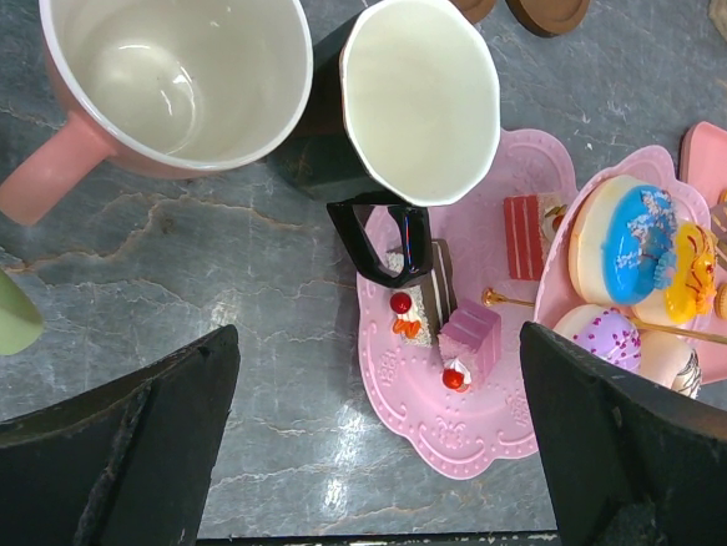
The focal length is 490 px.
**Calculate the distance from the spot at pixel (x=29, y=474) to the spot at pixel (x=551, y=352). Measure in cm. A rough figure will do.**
Roughly 11 cm.

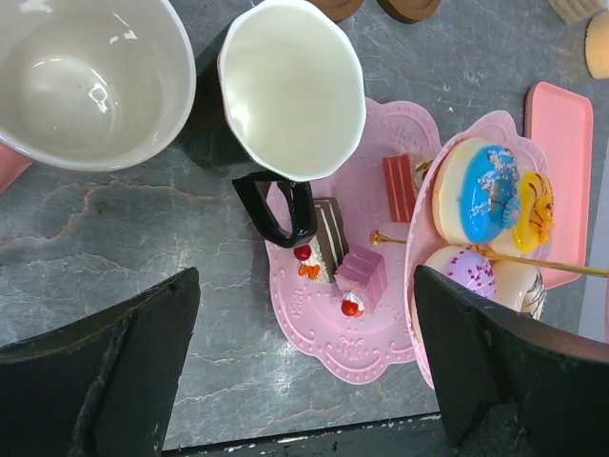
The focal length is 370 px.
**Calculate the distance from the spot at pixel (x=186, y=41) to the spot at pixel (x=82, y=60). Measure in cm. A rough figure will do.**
Roughly 10 cm.

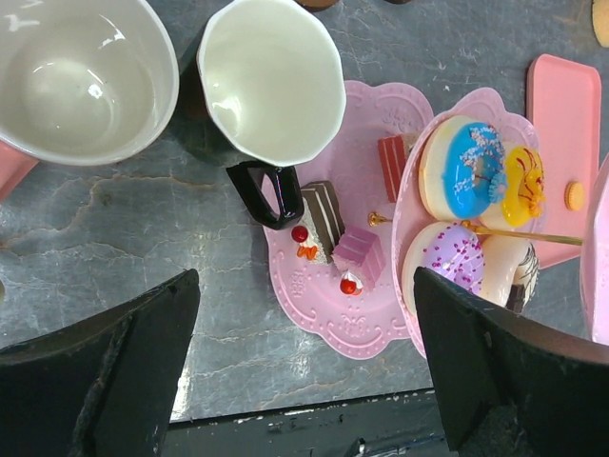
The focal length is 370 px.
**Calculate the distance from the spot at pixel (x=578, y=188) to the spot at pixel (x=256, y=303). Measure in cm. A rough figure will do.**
Roughly 58 cm.

